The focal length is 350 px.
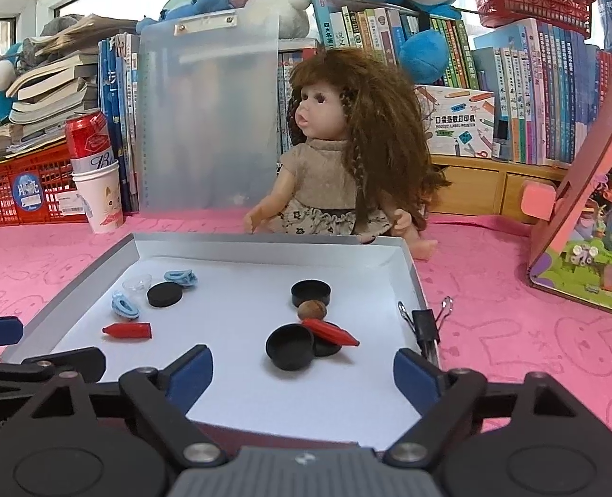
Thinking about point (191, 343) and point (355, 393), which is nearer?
point (355, 393)

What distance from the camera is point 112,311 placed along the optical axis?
290mm

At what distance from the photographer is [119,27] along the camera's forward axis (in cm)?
43.6

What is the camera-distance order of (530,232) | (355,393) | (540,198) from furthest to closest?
(530,232) > (540,198) > (355,393)

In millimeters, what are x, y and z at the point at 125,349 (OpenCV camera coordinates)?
(-143, 78, 246)

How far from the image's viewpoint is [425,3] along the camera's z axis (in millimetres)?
435

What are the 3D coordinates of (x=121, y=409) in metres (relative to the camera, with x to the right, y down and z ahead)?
(-0.048, 0.041, 0.076)

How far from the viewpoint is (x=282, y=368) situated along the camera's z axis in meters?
0.228

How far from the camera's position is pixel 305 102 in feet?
1.195

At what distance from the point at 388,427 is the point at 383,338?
82 mm

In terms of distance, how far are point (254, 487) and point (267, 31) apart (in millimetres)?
514

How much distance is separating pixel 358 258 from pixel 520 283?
177 millimetres

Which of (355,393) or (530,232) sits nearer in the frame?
(355,393)

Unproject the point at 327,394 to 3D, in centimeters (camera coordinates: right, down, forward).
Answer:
(1.4, 9.3, 21.2)

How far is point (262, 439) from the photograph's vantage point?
0.499 feet

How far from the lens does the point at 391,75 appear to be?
335 millimetres

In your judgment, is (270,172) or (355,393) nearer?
(355,393)

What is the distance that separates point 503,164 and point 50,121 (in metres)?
0.706

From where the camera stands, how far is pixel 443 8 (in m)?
0.445

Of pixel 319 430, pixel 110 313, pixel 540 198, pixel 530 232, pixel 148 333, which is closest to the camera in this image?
pixel 319 430

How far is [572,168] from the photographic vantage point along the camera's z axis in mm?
311

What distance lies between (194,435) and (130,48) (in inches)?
22.19

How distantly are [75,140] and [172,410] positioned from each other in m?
0.477
